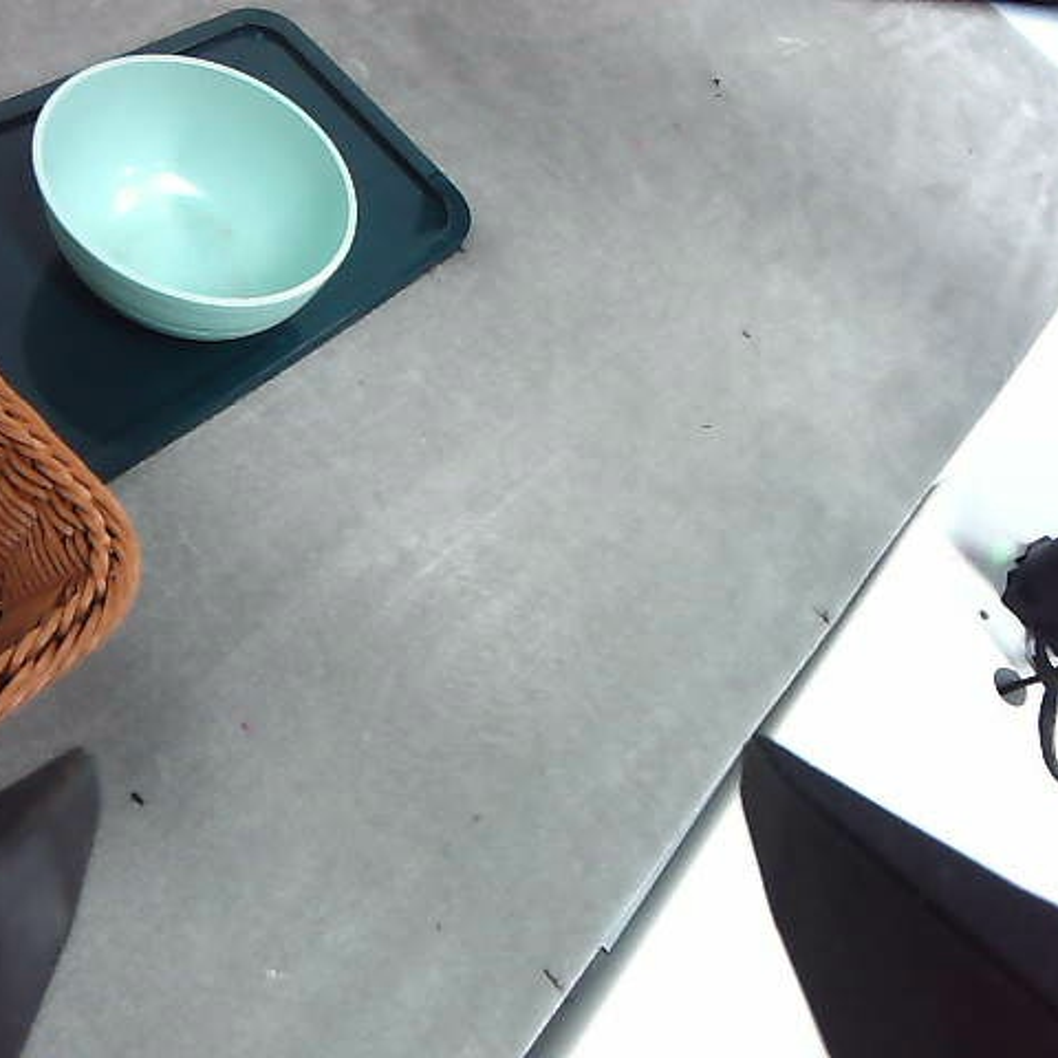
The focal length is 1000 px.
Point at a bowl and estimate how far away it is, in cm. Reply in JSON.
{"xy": [199, 197], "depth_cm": 44.1}
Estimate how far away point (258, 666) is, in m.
0.369
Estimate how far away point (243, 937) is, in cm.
32.8
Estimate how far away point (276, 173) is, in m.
0.432
